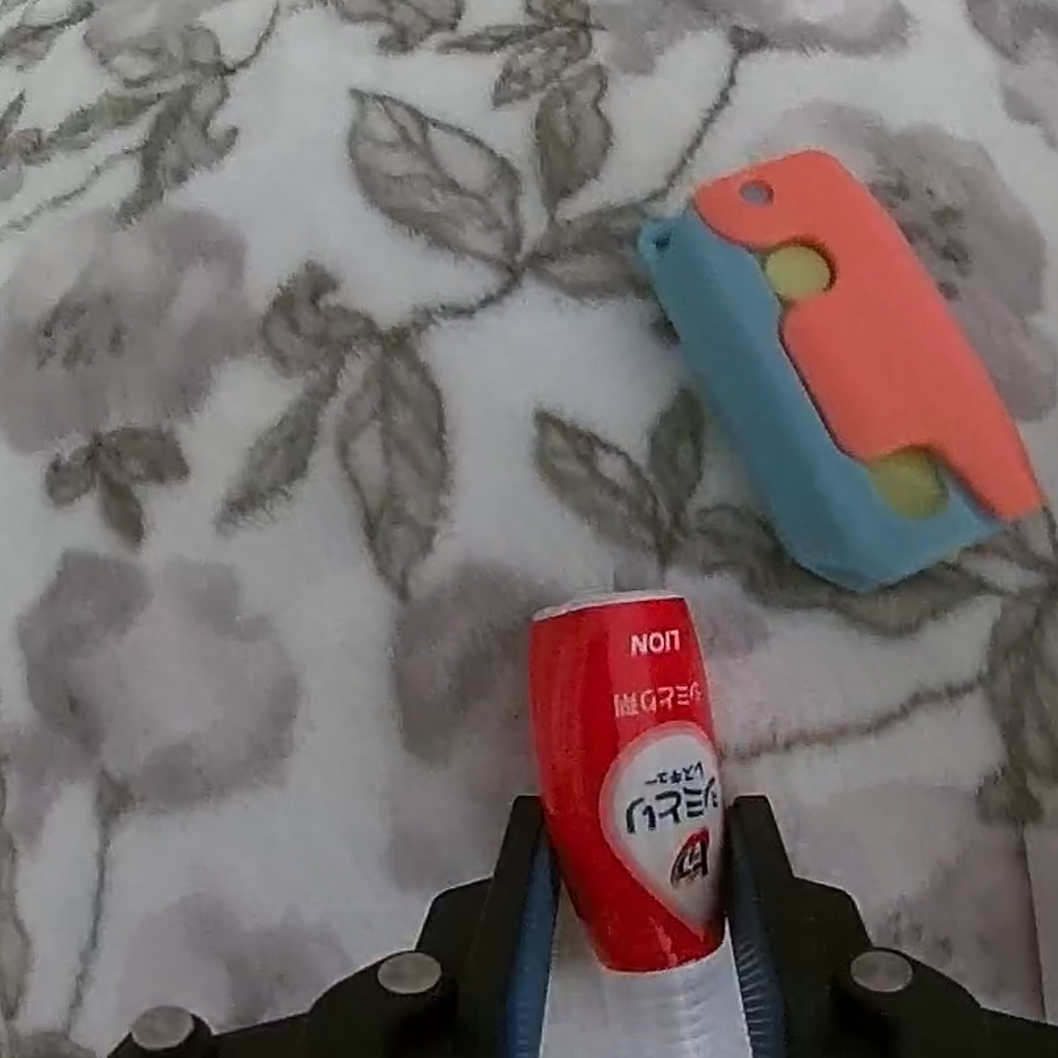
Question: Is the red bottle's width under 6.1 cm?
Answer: yes

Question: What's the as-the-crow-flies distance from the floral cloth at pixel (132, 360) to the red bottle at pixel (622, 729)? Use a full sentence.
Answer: Between the floral cloth at pixel (132, 360) and the red bottle at pixel (622, 729), the distance is 14.4 cm.

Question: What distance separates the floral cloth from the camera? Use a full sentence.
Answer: Measured from the camera, the floral cloth is 15.7 cm away.

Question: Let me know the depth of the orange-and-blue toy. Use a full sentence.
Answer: Seen from the camera, the orange-and-blue toy lies at a depth of 12.9 cm.

